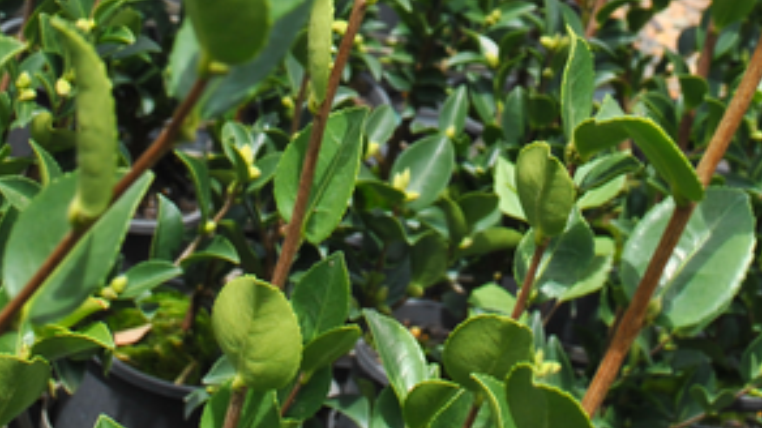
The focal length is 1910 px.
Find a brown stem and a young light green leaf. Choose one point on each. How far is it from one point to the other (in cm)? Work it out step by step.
Brown stem: at (708, 170), depth ≈ 67.0 cm
Young light green leaf: at (92, 126), depth ≈ 47.9 cm
Difference in the image plane ≈ 17.4 cm
Depth difference = 67.0 − 47.9 = 19.1 cm
Distance = √(difference in the image plane² + depth difference²) = √(17.4² + 19.1²) = 25.8 cm
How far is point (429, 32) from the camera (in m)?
1.443
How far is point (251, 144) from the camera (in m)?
1.131
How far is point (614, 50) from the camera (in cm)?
138.7
